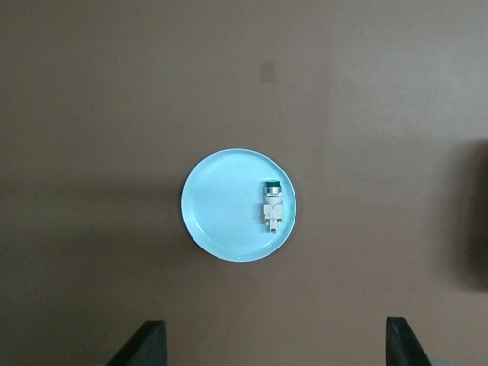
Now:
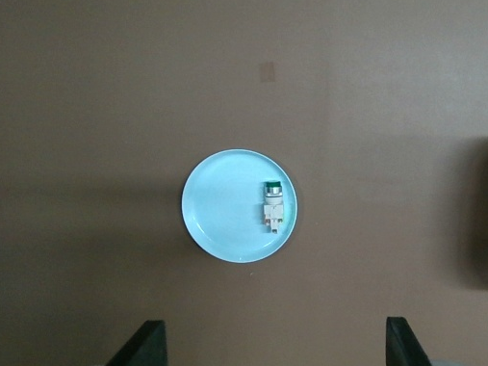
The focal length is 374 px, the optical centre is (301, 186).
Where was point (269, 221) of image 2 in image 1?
[268, 220]
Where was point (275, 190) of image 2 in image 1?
[275, 190]
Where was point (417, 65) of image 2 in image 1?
[417, 66]
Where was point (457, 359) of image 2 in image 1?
[457, 360]
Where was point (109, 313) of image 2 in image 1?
[107, 311]
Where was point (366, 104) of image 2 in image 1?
[366, 105]
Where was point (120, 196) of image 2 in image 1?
[120, 194]
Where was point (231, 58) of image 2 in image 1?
[232, 57]
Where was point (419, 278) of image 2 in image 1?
[417, 279]
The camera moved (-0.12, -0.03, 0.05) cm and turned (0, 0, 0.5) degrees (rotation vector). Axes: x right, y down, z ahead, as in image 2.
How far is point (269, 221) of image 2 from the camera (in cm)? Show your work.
In image 1: (268, 220)
Lens distortion: small
With the camera's turn undone = (268, 220) rotated by (0, 0, -0.5) degrees = (268, 220)
Parallax in x = 268 - 269 = -1 px, too small to triangulate
Depth by eye: about 58.3 cm
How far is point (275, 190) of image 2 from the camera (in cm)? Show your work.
In image 1: (275, 190)
Lens distortion: small
With the camera's turn undone = (275, 190) rotated by (0, 0, -0.5) degrees = (275, 190)
Parallax in x = 275 - 275 = 0 px, too small to triangulate
Depth by eye: about 58.1 cm
